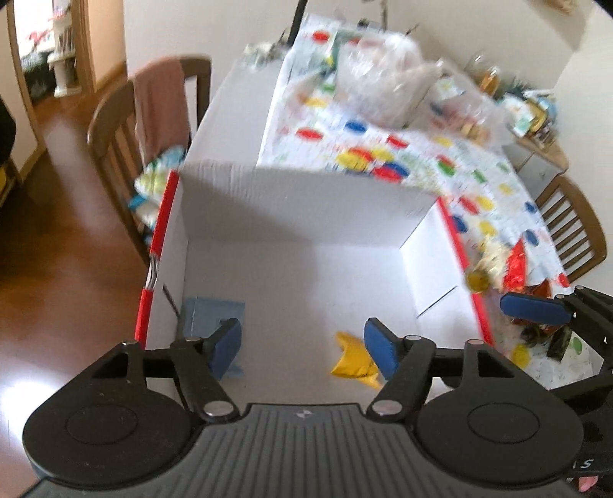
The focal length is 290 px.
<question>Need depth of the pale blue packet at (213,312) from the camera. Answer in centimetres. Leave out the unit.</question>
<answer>27.1</answer>
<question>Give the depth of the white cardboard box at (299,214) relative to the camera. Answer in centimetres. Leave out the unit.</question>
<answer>30.7</answer>
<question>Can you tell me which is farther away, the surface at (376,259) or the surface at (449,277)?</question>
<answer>surface at (376,259)</answer>
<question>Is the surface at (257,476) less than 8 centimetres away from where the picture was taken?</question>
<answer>Yes</answer>
